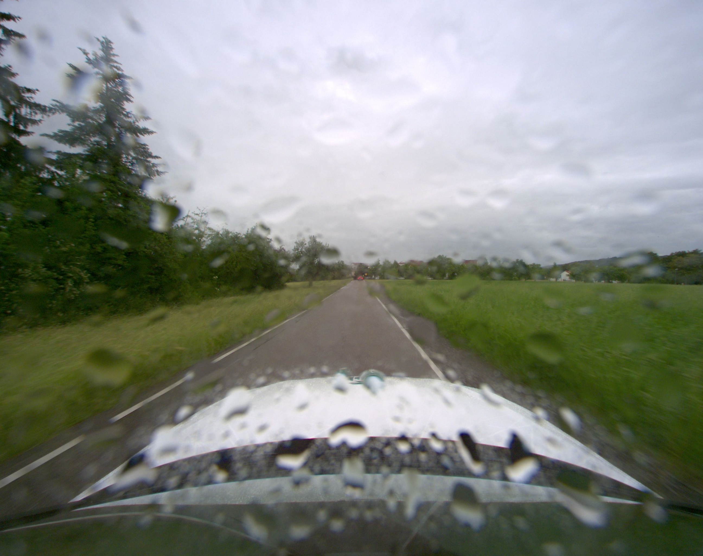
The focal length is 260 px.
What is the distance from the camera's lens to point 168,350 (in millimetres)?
4531

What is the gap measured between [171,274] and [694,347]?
19.7 m

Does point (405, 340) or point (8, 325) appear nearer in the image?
point (405, 340)

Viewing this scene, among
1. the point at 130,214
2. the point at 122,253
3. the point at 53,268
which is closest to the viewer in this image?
the point at 53,268

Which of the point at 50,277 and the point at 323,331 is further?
the point at 50,277

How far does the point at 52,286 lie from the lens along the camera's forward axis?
33.6 feet

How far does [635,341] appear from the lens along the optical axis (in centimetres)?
449

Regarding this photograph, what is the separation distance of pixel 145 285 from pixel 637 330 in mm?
19143

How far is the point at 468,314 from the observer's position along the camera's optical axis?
792cm

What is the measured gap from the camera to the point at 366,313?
1144 centimetres

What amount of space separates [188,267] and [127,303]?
274 inches

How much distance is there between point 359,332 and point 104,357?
525cm

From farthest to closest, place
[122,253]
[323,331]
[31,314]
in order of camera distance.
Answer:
[122,253], [31,314], [323,331]

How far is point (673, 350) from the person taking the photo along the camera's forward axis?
376 cm

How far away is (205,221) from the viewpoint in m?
28.2

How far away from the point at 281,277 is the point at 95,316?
28273 millimetres

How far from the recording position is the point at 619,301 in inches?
358

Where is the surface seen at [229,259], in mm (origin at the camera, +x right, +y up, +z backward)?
(-11450, 1491, -23702)

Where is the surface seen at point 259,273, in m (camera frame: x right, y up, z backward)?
(-11.12, 0.36, -30.24)

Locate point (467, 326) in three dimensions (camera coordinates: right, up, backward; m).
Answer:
(2.80, -1.24, -6.59)

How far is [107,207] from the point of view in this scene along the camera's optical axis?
12.8 m

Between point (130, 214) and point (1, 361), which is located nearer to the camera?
point (1, 361)

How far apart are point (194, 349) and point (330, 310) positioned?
735cm
